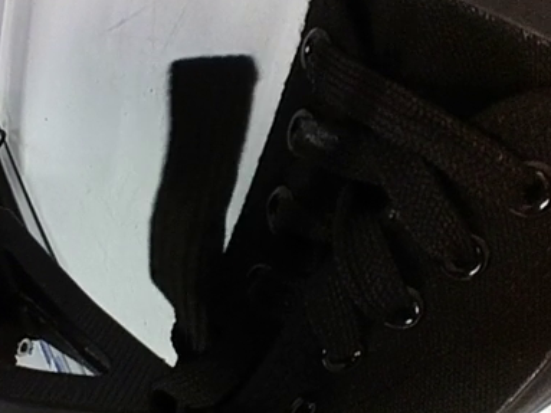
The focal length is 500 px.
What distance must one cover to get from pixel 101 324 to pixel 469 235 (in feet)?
0.294

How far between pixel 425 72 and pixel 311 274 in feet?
0.138

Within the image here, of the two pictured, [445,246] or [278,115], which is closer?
[445,246]

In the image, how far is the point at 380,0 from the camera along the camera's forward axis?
77 millimetres

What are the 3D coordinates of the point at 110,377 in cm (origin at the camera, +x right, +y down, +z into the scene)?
(-3.8, 4.0, 10.6)

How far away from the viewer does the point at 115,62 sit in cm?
26.0

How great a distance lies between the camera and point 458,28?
6.8cm

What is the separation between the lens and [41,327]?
0.447ft

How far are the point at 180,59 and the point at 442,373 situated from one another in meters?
0.170

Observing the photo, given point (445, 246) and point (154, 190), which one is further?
point (154, 190)

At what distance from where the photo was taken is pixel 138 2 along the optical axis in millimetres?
233

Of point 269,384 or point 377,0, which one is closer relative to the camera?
point 377,0

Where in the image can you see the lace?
(203,167)

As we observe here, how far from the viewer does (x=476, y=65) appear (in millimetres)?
68

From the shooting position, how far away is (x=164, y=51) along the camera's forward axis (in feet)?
0.713

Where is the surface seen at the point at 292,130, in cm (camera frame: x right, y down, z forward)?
(0.4, -1.5, 10.0)

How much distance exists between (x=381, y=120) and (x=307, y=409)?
61 millimetres

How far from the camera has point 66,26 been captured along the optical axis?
32.0 centimetres
